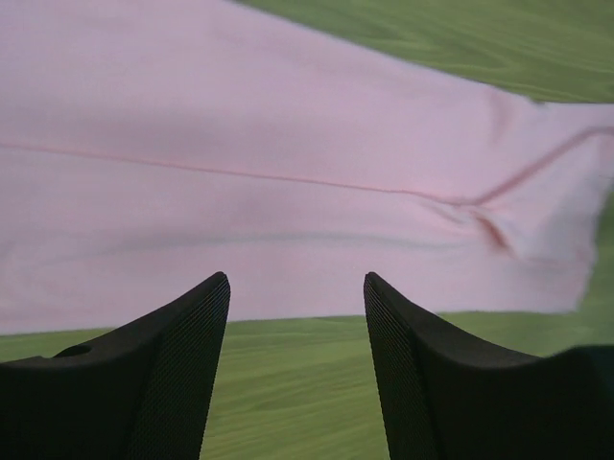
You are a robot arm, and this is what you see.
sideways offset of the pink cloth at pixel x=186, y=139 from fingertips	6.7 cm to the left
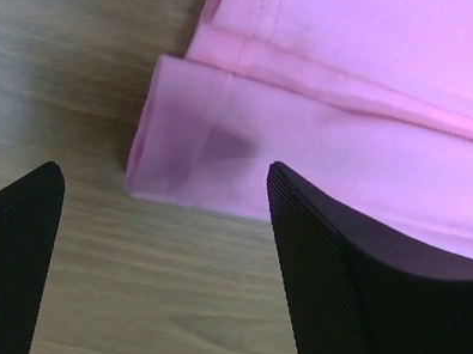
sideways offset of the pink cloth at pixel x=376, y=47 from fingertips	7.5 cm to the right
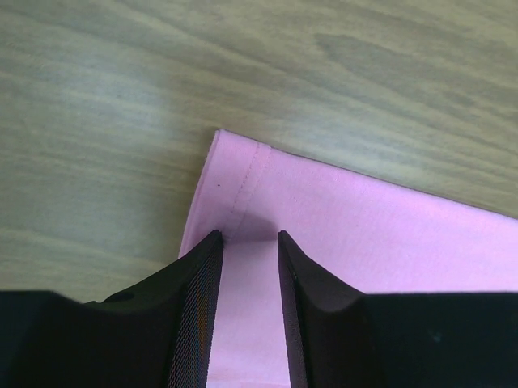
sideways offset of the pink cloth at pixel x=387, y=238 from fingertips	7.1 cm to the right
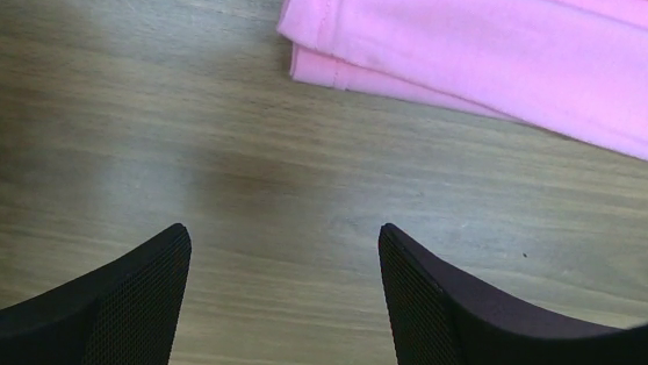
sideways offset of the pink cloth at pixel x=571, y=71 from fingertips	12.9 cm to the right
